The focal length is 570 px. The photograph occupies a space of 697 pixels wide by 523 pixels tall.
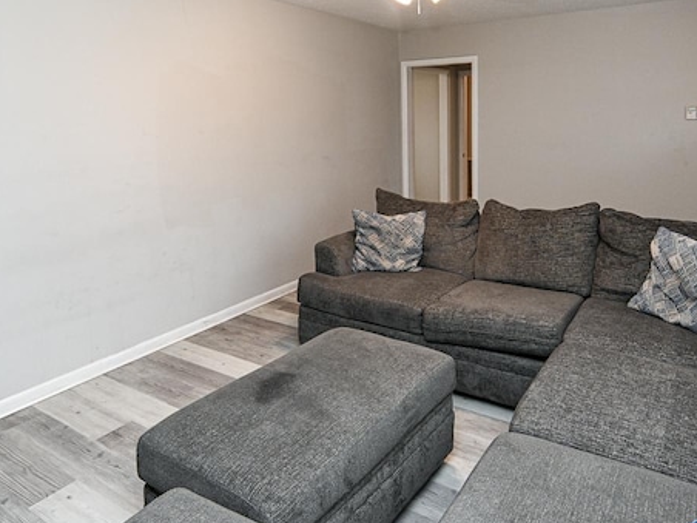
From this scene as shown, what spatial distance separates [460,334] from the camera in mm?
2961

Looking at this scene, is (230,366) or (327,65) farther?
(327,65)

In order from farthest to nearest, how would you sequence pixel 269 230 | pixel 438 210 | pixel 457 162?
1. pixel 457 162
2. pixel 269 230
3. pixel 438 210

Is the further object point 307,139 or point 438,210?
point 307,139

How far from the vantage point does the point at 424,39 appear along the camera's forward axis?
5.82 meters

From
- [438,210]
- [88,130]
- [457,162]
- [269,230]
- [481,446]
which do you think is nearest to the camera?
[481,446]

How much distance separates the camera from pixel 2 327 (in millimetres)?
2918

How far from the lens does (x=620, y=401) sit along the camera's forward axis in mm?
1977

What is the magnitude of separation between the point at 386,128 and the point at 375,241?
2503mm

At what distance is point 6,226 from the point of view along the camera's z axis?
2861 millimetres

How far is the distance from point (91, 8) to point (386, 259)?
7.41 feet

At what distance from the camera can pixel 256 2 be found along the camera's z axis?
419cm

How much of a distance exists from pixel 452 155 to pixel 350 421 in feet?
19.6

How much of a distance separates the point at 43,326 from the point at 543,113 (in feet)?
14.7

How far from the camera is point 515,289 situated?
3284 mm

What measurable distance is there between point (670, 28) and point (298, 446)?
4686 millimetres

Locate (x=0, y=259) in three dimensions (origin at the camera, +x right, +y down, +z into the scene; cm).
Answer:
(-175, -1, 286)

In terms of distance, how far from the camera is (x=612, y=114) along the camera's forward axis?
5.02 meters

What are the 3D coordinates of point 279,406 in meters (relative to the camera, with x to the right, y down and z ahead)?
(-0.24, 0.50, 2.00)

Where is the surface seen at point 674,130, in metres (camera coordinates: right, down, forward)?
(2.72, -1.10, 4.81)

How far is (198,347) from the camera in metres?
3.75

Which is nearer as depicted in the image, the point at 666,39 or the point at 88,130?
the point at 88,130

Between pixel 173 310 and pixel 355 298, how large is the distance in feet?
4.35
